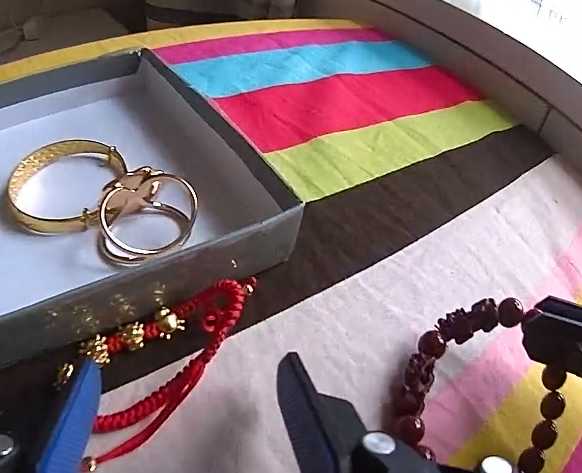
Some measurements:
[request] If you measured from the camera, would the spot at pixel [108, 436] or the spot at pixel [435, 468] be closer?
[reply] the spot at pixel [435, 468]
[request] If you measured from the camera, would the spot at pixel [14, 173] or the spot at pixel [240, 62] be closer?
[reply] the spot at pixel [14, 173]
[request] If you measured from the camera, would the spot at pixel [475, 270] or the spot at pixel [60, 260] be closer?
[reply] the spot at pixel [60, 260]
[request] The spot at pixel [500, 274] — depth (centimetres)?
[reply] 20.2 centimetres
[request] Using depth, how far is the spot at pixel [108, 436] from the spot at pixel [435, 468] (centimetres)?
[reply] 9.7 centimetres
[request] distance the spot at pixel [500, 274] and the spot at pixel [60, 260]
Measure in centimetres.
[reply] 21.2 centimetres
